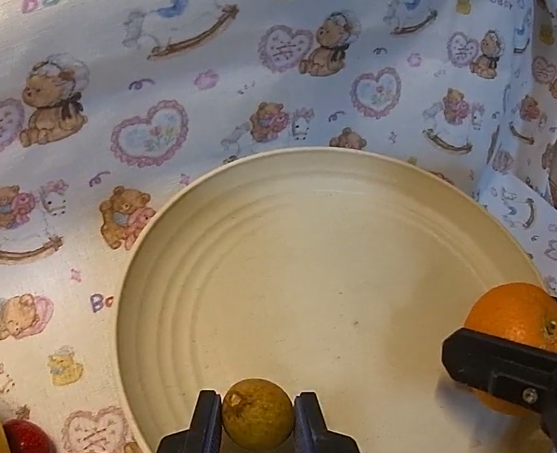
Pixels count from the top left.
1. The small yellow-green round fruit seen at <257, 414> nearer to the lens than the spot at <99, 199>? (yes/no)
Yes
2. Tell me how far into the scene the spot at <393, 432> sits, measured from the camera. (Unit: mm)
Approx. 126 millimeters
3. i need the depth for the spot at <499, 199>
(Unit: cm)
Approx. 29.5 centimeters
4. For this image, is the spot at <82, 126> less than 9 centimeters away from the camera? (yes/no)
No
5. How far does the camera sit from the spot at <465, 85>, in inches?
Approx. 8.9 inches
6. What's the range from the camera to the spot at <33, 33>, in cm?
Approx. 10.4 centimeters
